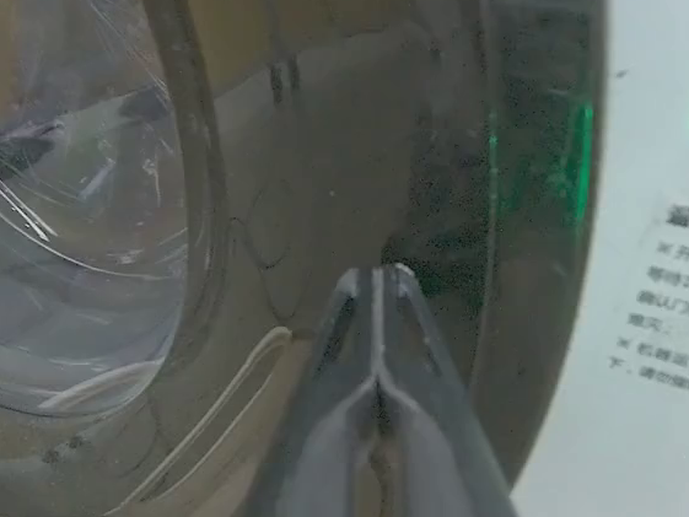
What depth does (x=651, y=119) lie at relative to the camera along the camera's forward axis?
10.8 cm

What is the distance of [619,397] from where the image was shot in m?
0.141

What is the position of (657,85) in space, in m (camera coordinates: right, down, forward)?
(0.056, -0.031, 0.105)

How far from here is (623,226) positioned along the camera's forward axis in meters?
0.120

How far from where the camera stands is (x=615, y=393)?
0.140 meters

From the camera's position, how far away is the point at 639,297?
0.415ft

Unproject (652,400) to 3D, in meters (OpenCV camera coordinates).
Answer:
(0.072, 0.033, 0.138)

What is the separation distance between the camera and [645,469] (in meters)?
0.149

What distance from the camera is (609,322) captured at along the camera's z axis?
0.431ft

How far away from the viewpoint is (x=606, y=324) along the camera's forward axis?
5.19 inches

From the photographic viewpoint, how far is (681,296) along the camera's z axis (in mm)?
123
